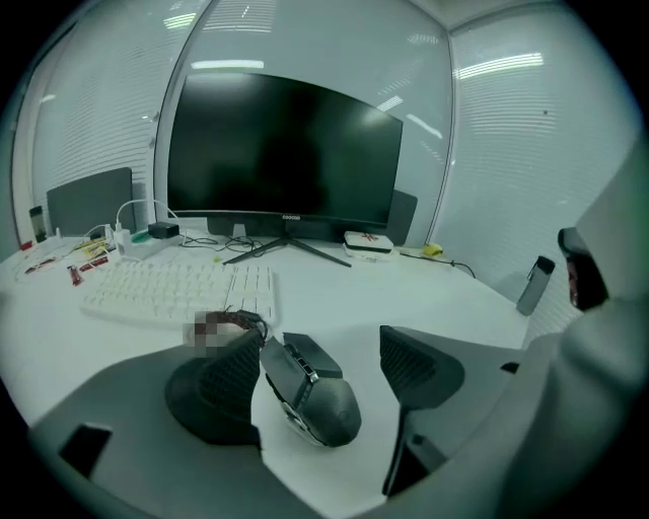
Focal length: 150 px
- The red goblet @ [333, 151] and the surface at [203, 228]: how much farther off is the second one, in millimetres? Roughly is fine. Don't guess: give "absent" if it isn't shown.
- absent
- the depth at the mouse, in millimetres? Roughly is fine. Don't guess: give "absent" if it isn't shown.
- 100 mm
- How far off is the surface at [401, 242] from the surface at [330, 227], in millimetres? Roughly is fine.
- 378 mm
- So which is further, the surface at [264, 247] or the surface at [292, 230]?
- The surface at [292, 230]
